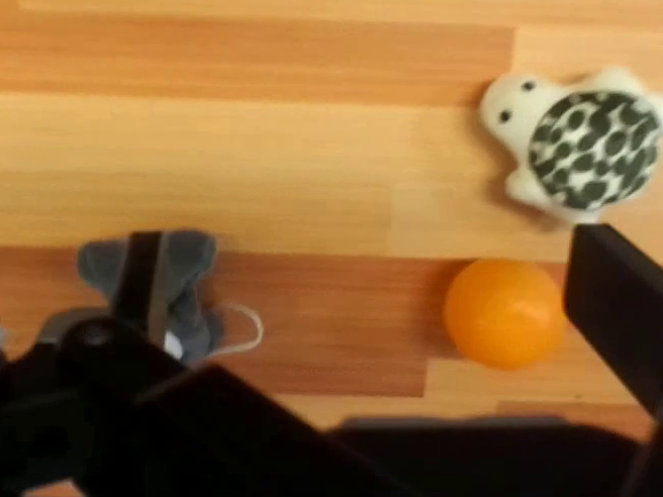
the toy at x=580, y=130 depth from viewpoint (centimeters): 26.4
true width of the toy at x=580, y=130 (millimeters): 65
